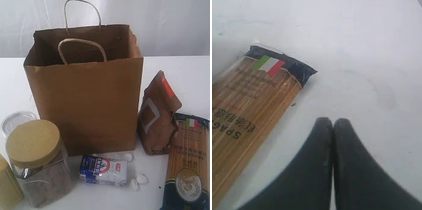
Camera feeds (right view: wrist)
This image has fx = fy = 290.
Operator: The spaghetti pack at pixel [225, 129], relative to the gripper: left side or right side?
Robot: left
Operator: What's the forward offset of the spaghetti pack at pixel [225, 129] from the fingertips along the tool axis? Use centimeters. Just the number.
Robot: 13.1
